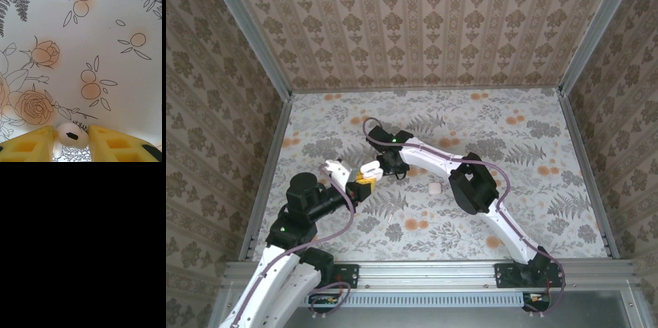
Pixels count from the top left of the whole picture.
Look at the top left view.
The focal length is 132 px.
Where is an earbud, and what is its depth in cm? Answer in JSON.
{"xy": [71, 135], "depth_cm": 8.5}
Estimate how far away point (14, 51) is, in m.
0.091
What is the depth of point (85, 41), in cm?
8.3
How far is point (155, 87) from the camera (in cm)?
8.2
